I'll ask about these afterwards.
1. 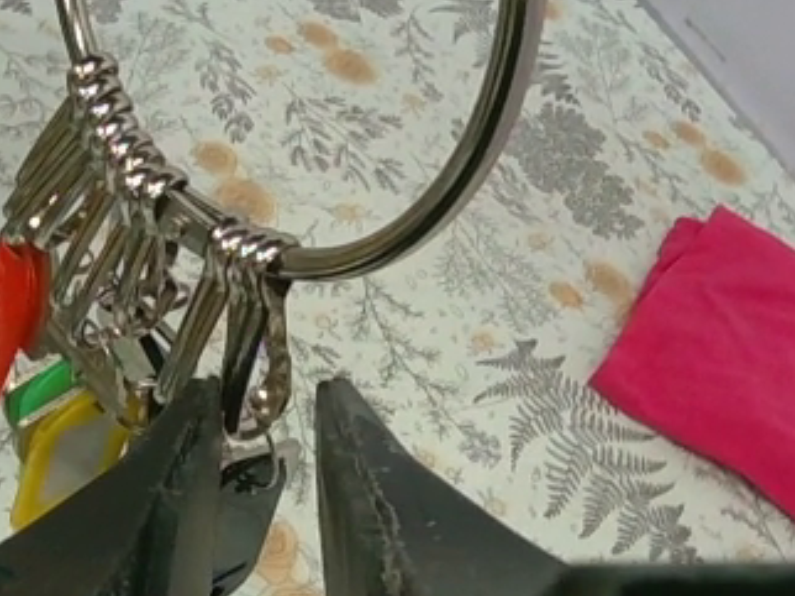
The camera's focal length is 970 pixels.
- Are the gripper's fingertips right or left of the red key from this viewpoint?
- Right
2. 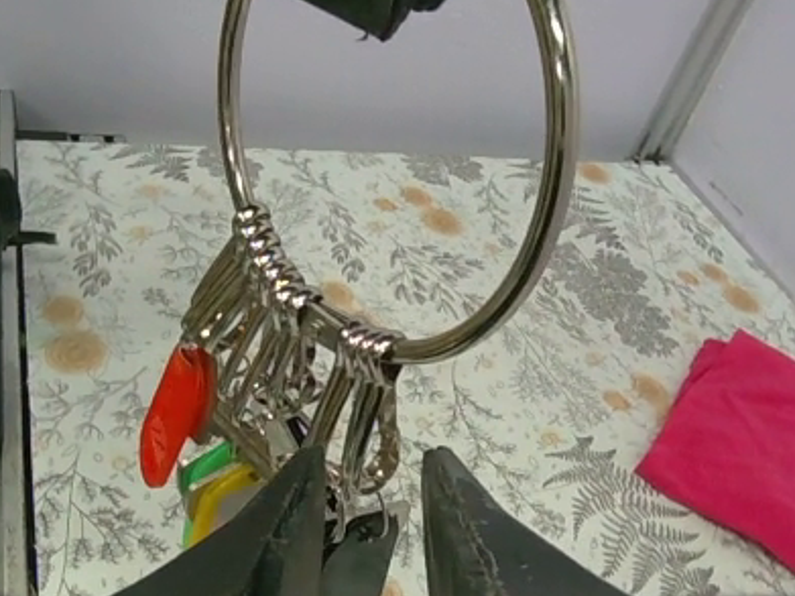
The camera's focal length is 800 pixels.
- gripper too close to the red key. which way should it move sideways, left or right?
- Right
